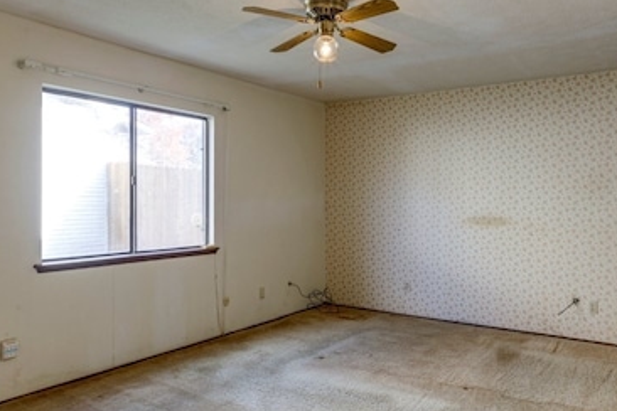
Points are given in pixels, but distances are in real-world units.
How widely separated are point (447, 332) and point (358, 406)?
1.98 meters

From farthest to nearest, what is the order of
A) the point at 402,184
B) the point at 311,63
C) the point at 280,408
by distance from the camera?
1. the point at 402,184
2. the point at 311,63
3. the point at 280,408

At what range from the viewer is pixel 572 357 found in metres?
4.11

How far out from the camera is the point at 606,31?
3330mm

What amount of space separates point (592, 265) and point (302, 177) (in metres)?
3.10

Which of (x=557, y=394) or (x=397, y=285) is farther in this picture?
(x=397, y=285)

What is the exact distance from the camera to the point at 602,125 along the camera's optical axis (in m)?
4.47

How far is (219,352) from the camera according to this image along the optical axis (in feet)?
14.1

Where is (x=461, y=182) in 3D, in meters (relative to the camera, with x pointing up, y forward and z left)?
(0.24, 5.24, -1.60)

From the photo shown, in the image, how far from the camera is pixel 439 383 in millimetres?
3591

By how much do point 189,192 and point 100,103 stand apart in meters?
1.11

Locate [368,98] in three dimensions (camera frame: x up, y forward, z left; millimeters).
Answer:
(1235, 5819, -695)

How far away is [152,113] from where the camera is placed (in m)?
4.30

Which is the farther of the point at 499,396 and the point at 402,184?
the point at 402,184

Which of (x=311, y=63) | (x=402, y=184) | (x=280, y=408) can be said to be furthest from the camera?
(x=402, y=184)

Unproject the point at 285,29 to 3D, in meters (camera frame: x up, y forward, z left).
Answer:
(1.19, 3.42, 0.15)

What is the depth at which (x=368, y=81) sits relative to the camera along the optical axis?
495cm

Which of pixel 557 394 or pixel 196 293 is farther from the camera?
pixel 196 293

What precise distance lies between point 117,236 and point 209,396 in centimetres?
147

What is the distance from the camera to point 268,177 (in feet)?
17.7

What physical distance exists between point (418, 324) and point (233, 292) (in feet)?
6.32

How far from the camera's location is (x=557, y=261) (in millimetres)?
4718

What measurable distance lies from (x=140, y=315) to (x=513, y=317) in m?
3.46
